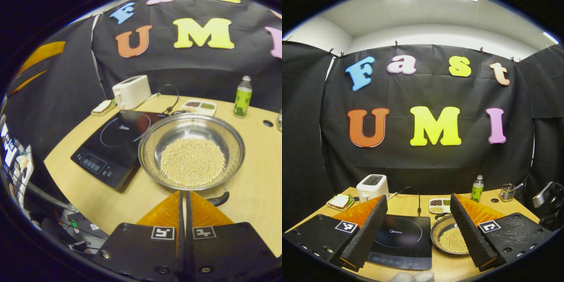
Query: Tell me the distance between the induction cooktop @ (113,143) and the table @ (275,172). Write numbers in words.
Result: fifty-four centimetres
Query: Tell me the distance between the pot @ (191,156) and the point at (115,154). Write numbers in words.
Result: twenty-three centimetres
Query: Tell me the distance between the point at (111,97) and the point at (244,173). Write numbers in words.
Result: one hundred seventeen centimetres
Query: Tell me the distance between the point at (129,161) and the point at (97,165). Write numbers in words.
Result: ten centimetres
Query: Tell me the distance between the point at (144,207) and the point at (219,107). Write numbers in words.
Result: fifty-nine centimetres
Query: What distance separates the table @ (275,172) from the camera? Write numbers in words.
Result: nineteen centimetres
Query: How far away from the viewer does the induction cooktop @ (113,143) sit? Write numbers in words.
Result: forty-two centimetres
